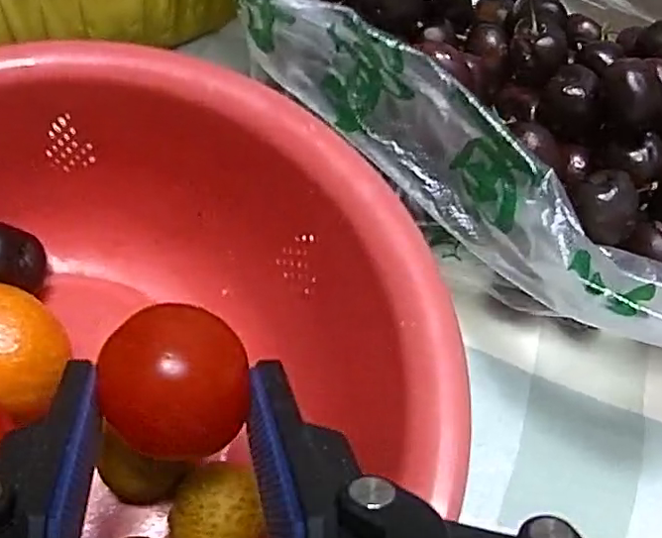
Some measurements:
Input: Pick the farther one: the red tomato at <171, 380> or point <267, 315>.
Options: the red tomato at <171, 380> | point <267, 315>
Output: point <267, 315>
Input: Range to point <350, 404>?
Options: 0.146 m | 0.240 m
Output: 0.146 m
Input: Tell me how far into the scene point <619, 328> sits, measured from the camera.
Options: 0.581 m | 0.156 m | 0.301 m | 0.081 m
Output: 0.156 m
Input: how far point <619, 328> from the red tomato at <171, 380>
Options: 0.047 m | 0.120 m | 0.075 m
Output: 0.120 m
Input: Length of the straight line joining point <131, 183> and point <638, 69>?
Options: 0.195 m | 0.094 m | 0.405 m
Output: 0.195 m
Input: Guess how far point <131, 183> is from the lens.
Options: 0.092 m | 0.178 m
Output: 0.178 m
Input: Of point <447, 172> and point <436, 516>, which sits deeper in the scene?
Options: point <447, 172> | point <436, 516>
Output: point <447, 172>
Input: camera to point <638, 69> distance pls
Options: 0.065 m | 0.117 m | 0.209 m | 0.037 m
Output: 0.209 m
